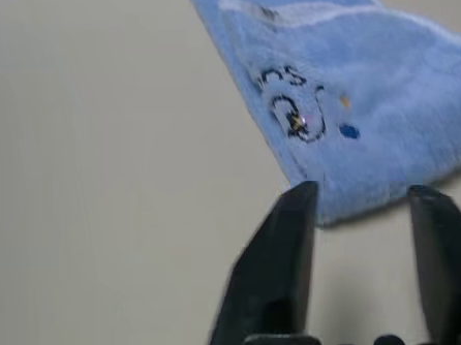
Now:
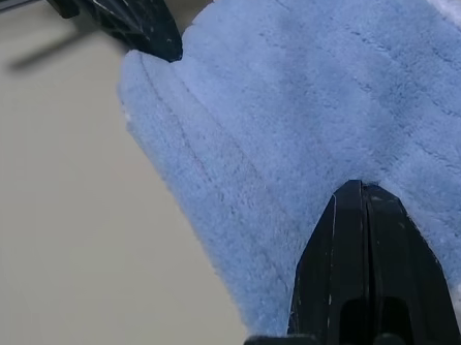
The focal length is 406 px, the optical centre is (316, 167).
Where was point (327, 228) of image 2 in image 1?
on the gripper
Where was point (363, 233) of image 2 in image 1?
on the gripper
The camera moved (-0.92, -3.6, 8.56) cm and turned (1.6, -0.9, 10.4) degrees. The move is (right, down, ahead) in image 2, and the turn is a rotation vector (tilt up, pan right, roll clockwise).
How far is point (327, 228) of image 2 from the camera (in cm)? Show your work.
Same point in image 1: it moves with the camera, so can't triangulate
Depth ≈ 10.6 cm
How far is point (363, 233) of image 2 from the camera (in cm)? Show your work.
Same point in image 1: it moves with the camera, so can't triangulate
Depth ≈ 10.1 cm
